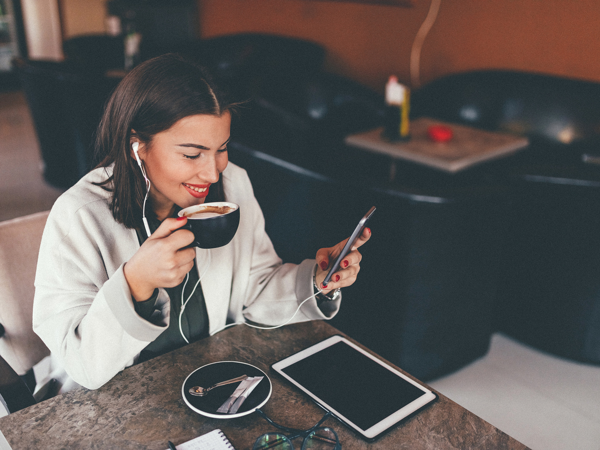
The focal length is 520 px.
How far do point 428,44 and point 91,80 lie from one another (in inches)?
94.8

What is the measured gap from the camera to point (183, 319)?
1166 mm

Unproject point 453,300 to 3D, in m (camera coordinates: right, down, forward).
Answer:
(0.57, 0.28, 1.96)

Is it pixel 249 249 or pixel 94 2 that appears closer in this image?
pixel 249 249

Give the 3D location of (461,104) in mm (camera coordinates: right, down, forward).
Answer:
(1055, -788, 3427)

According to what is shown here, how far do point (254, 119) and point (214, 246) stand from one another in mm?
1951

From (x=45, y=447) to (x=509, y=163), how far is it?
2.93m

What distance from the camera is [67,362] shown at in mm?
911

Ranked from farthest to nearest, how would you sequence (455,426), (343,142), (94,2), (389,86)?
(94,2)
(343,142)
(389,86)
(455,426)

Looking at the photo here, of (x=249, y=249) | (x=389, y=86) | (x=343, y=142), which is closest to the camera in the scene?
(x=249, y=249)

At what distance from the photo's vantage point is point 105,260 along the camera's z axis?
102cm

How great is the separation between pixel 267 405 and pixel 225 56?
443 centimetres

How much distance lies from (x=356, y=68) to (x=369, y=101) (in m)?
0.89

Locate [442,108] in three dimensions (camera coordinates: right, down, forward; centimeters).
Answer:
(96, -78, 354)

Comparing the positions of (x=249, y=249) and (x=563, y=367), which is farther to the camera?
(x=563, y=367)

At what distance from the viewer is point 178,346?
1189 mm

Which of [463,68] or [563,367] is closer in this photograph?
[563,367]

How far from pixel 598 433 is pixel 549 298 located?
552 mm

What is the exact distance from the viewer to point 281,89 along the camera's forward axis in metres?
4.15

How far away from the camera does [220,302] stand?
47.1 inches

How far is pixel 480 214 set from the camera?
186 cm

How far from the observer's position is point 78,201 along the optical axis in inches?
40.2

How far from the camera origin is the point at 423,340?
195 cm
